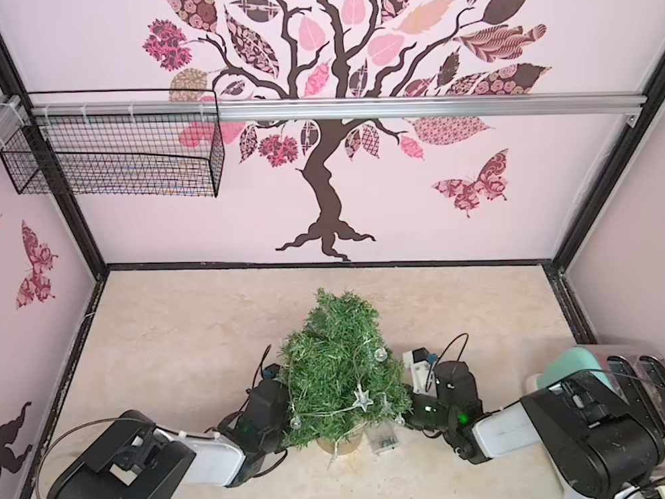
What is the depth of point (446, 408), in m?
0.799
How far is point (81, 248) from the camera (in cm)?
118.5
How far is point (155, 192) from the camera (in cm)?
89.4
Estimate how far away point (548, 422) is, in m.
0.547
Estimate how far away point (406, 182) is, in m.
1.118
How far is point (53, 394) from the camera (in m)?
1.059
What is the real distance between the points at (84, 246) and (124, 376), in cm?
36.0
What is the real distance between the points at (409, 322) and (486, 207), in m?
0.343
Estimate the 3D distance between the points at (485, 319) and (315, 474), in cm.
54.7
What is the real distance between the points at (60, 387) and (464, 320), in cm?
92.2
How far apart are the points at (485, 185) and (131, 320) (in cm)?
88.9
